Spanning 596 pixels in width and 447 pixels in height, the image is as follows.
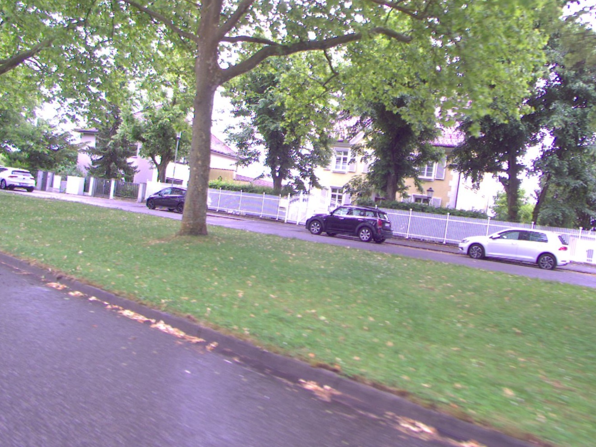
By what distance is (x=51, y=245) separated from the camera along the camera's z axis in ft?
33.8

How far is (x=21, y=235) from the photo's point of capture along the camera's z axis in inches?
453

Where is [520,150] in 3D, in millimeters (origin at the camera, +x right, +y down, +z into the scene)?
(12142, -3816, 23150)

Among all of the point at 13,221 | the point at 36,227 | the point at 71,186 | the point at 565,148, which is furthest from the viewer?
the point at 71,186

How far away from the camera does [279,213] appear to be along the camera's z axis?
96.2 ft

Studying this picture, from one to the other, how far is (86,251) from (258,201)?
20842 millimetres

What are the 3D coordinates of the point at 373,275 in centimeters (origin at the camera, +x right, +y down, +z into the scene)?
(156, 104, 902)

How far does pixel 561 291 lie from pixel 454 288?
2.99m

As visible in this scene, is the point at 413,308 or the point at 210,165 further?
the point at 210,165

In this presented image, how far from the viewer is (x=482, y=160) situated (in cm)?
2554

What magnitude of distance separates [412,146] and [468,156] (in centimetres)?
409

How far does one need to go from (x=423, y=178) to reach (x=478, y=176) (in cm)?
738

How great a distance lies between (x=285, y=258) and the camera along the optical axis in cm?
1035

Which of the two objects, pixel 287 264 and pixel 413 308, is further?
pixel 287 264

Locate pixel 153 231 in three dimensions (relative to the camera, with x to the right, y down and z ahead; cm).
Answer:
(-408, 21, 1320)

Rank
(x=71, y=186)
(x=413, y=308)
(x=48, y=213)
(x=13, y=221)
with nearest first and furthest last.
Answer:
(x=413, y=308) → (x=13, y=221) → (x=48, y=213) → (x=71, y=186)

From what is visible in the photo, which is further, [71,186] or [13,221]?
[71,186]

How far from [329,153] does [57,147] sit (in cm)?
3048

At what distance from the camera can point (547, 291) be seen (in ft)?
29.3

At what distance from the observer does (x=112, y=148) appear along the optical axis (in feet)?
137

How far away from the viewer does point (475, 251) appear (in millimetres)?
17400

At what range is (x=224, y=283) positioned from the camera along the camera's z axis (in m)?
7.63

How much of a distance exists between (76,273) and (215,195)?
25064mm
